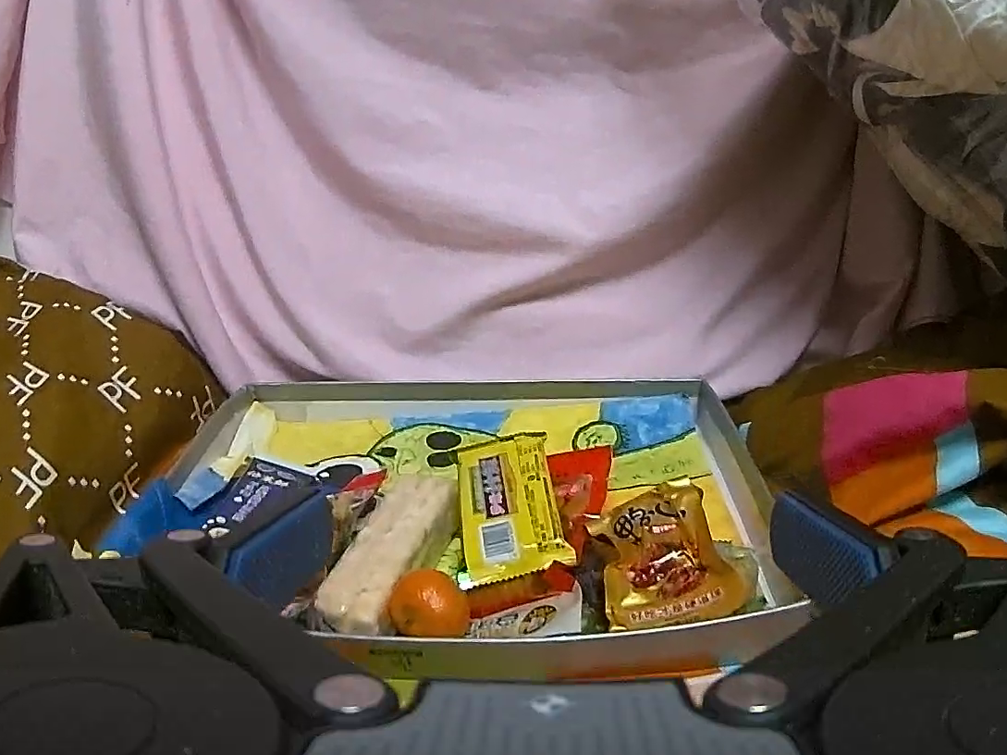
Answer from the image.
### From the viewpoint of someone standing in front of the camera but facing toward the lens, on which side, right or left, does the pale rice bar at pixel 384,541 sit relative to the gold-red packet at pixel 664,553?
Right

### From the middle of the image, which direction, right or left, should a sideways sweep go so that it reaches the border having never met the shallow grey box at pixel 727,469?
Left

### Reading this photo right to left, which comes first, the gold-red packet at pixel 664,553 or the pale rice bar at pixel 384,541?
The gold-red packet

